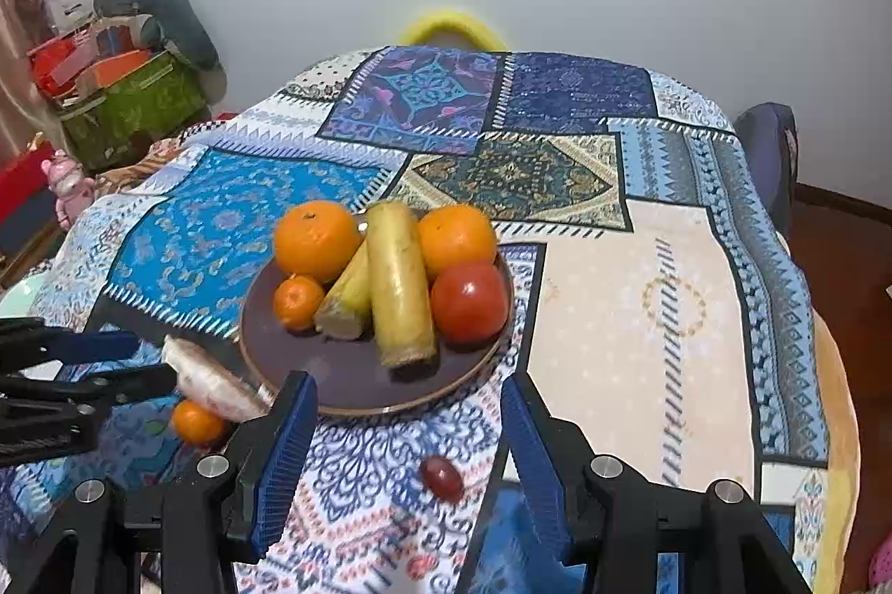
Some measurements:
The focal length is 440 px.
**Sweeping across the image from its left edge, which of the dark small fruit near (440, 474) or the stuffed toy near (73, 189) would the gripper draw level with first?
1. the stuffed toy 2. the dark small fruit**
1.

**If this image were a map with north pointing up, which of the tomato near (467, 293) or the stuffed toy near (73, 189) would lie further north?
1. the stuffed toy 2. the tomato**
1.

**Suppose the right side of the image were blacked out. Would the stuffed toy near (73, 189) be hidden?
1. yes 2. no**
2.

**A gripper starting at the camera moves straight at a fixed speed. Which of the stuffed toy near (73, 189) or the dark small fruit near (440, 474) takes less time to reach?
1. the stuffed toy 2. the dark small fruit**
2.

